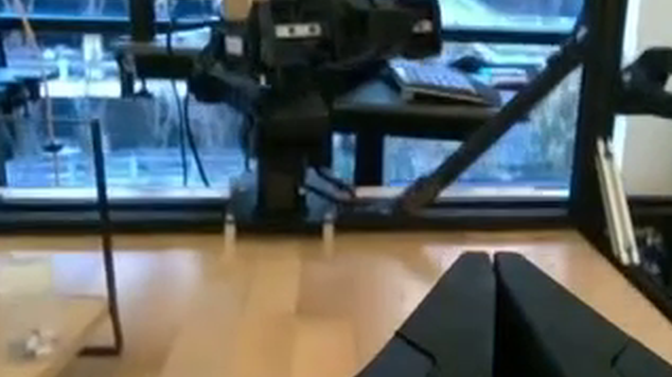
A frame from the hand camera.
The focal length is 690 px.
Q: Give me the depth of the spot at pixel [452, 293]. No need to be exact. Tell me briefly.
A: 9 cm.
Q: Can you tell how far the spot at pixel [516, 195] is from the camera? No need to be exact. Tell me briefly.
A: I'd say 88 cm.
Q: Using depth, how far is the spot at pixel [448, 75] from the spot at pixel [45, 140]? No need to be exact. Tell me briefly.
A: Somewhere around 189 cm.
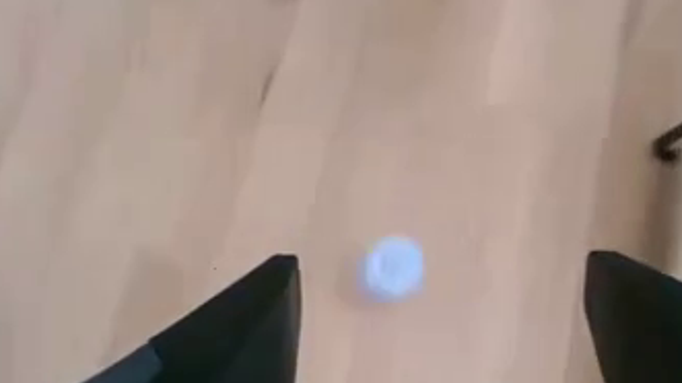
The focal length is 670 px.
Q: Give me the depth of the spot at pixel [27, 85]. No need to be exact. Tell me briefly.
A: 43 cm.
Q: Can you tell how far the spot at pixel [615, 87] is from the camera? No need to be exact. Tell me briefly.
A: I'd say 49 cm.
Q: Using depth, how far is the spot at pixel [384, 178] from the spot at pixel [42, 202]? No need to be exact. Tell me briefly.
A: Somewhere around 21 cm.
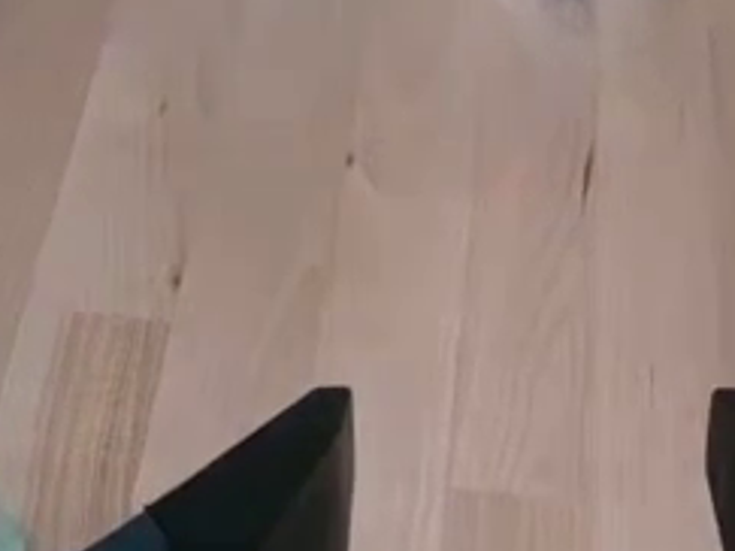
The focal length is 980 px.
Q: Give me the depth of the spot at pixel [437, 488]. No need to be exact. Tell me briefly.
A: 31 cm.
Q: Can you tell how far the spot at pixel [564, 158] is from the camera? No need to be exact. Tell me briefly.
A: I'd say 37 cm.
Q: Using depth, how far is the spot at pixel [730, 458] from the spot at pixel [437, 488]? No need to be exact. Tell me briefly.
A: Somewhere around 22 cm.
